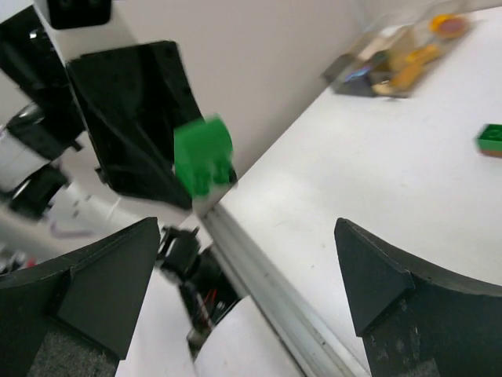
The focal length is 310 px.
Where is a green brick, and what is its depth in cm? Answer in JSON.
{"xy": [489, 140], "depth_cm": 40.7}
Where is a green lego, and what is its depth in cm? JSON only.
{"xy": [202, 141], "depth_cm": 17.6}
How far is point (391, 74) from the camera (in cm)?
66.8
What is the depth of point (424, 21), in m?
0.67
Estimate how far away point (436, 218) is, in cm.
41.7
